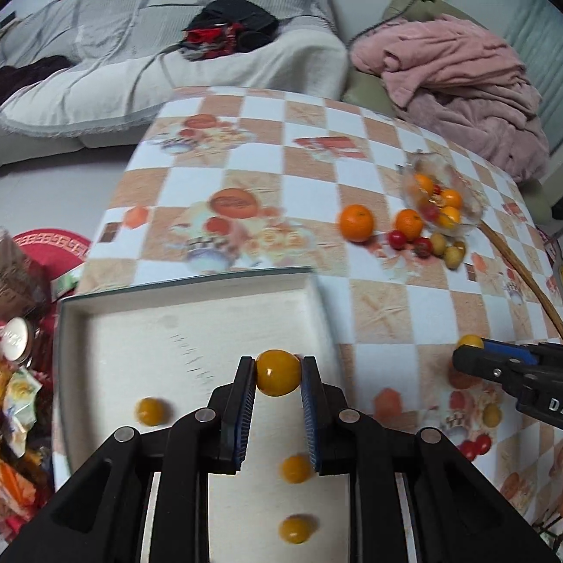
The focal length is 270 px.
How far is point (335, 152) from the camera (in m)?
0.326
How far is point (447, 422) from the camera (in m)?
0.207
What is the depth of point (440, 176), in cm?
31.9
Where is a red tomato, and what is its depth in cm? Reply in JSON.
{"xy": [483, 442], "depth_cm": 18.6}
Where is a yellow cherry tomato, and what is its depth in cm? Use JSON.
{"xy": [276, 366], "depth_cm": 11.3}
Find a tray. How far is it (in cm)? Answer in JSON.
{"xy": [171, 341], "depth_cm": 19.9}
